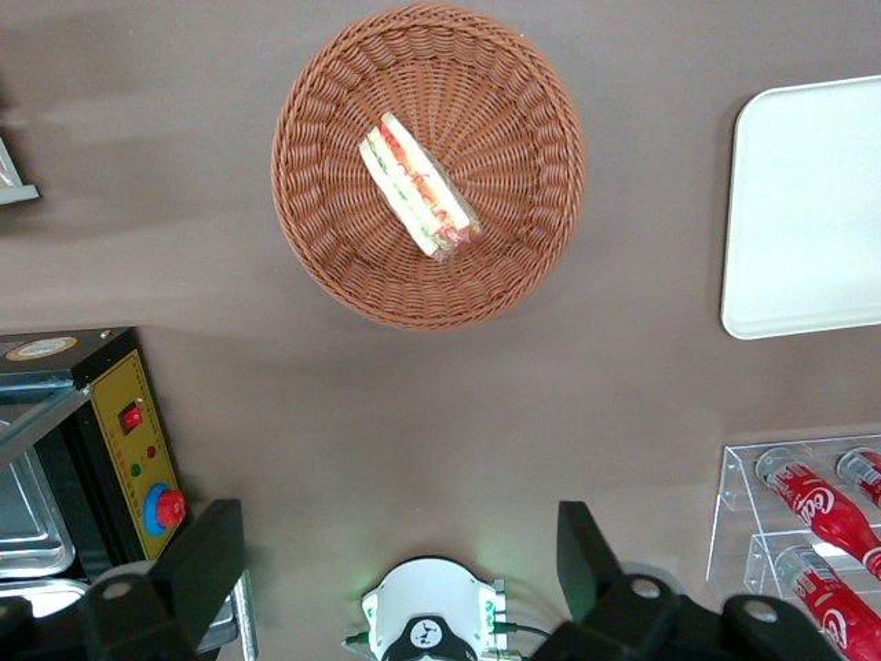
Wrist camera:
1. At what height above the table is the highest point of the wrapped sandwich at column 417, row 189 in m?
0.132 m.
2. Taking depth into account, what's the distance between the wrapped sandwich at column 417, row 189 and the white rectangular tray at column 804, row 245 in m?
0.438 m.
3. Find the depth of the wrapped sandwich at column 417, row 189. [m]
0.460 m.
